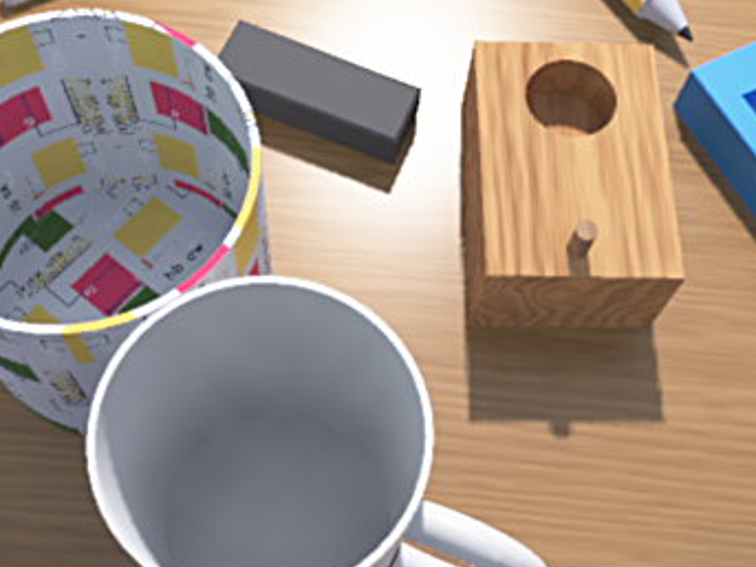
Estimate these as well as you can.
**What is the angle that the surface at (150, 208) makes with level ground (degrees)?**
approx. 0 deg

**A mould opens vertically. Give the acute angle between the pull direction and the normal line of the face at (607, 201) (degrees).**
approx. 0 deg

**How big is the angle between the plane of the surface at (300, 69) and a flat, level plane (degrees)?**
approx. 0 deg

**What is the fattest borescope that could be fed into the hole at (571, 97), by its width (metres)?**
approx. 0.031 m

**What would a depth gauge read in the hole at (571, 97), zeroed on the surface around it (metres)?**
approx. 0.018 m

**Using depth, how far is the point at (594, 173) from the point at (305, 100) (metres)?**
approx. 0.105 m

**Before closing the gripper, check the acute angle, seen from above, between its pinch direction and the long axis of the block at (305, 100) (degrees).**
approx. 20 deg

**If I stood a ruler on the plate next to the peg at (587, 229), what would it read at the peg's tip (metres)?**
approx. 0.012 m

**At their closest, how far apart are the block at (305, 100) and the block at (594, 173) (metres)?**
approx. 0.015 m

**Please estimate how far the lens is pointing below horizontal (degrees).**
approx. 64 deg

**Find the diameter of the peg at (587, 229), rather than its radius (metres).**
approx. 0.007 m

